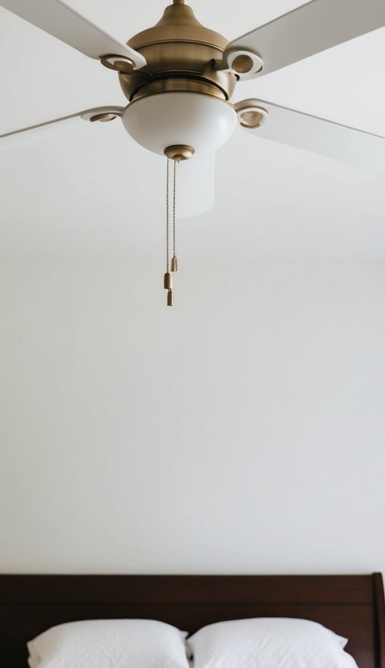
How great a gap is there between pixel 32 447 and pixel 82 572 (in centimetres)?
61

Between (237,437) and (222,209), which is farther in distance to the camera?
(237,437)

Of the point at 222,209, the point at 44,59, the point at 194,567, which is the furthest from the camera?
the point at 194,567

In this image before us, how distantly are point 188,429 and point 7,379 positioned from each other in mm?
892

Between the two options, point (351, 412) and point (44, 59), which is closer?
point (44, 59)

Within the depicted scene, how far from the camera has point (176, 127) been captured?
168cm

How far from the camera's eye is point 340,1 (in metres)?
1.34

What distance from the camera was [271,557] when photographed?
166 inches

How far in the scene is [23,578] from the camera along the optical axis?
4106 millimetres

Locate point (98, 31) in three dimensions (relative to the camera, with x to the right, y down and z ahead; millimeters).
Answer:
(-157, -506, 1472)

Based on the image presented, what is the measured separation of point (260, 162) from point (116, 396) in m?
1.66

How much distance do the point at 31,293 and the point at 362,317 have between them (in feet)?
5.28

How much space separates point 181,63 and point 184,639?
2.94 m

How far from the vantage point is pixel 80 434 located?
4268 mm

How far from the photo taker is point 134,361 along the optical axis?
432cm

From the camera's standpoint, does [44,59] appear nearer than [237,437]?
Yes

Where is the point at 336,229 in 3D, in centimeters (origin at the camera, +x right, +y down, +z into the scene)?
(61, -45, 384)

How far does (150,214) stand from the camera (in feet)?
11.7

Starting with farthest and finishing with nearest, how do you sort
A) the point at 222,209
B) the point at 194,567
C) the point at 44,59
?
the point at 194,567 > the point at 222,209 > the point at 44,59

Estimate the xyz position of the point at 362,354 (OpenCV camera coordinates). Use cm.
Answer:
(82, 10, 436)

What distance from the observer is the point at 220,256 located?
13.9 feet

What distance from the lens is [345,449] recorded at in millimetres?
4292

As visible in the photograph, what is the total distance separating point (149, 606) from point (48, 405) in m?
1.02
